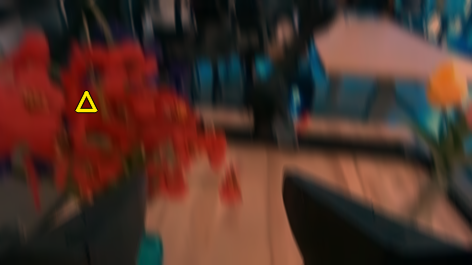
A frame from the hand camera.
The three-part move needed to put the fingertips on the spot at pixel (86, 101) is 3.2 inches left, 0.3 inches up and 3.7 inches forward.
